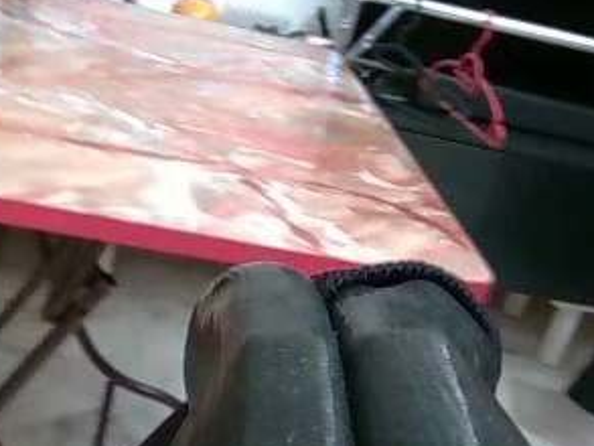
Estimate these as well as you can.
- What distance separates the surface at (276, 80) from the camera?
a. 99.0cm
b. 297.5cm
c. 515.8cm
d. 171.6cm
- a.
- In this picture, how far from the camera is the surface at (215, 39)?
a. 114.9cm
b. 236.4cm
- a.
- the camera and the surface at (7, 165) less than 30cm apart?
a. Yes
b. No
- b.
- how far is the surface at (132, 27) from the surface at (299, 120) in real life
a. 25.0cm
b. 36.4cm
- b.
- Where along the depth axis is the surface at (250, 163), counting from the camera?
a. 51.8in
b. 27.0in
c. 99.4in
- b.
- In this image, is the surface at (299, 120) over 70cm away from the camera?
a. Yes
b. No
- a.
